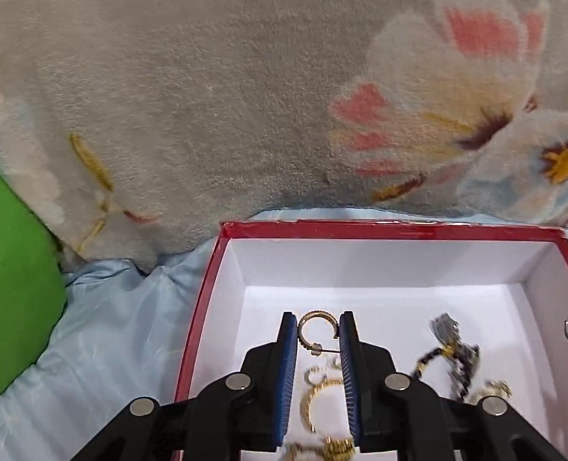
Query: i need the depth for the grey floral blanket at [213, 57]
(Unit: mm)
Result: That's 197 mm.
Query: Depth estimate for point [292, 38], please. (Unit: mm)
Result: Estimated at 187 mm.
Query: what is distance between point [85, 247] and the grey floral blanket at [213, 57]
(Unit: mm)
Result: roughly 275 mm
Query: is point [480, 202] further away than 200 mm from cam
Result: yes
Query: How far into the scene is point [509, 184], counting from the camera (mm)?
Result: Point [509, 184] sits about 279 mm away.
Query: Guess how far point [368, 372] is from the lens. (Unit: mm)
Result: 83 mm or so.
